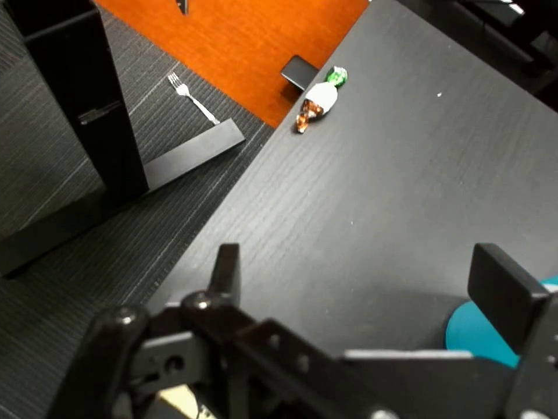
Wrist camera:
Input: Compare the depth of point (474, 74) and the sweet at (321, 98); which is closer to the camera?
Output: The sweet at (321, 98).
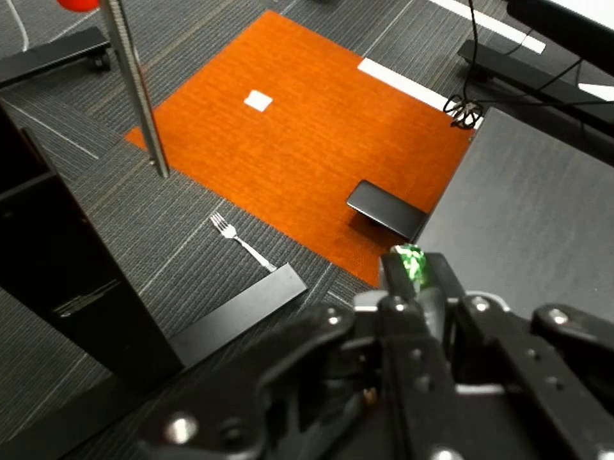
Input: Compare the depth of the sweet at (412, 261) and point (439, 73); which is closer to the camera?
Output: The sweet at (412, 261).
